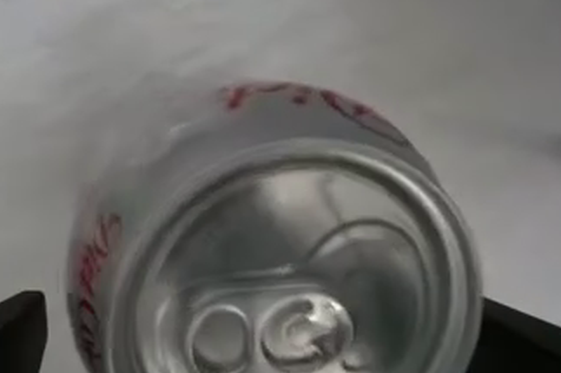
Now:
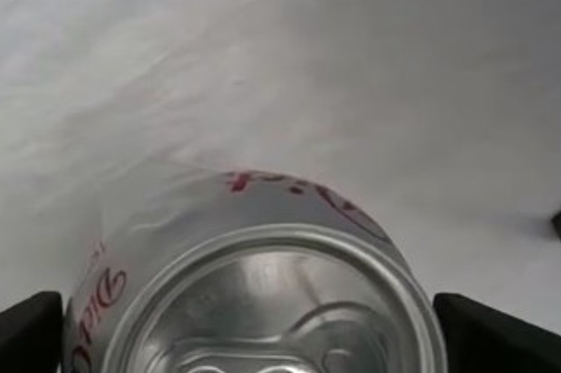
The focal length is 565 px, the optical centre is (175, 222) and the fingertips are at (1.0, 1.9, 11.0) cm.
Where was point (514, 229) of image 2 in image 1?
[542, 150]
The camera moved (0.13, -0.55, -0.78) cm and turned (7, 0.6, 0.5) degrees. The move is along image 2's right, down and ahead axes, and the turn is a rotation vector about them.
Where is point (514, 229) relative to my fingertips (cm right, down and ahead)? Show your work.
Same point in image 1: (542, 150)
Lens distortion: small
Without the rotation = (542, 150) rotated by (-7, -0.6, -0.5) degrees = (530, 217)
Shift in x = 530 - 514 = 16 px
Pixels from centre = 530 - 175 = 355 px
Depth = (focal length * move right - pixels from centre * move ahead) / shift = (565 * 0.13 - 355 * (-0.78)) / 16 = (73.45 - (-276.9)) / 16 = 350.35 / 16 = 21.9 cm
Right of the camera ≈ 13.3 cm
Down from the camera ≈ 0.3 cm
From the fingertips = (right, down, depth) - fingertips = (13.3, 0.3, 21.9) - (1.0, 1.9, 11.0) = (12.3, -1.6, 10.9) cm
Between the fingers? no
